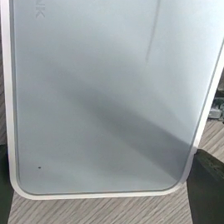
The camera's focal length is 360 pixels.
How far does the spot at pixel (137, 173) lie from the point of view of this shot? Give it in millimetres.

Roughly 138 millimetres from the viewpoint.

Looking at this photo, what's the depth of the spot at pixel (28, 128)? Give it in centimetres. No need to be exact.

It's about 12 centimetres away.

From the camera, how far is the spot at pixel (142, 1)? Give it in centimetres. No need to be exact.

It's roughly 10 centimetres from the lens.

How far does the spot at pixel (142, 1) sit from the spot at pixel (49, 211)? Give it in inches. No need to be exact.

Roughly 5 inches in a straight line.

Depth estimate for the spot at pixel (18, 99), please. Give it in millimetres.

That's 112 millimetres.

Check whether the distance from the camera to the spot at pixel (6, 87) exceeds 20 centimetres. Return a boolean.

False

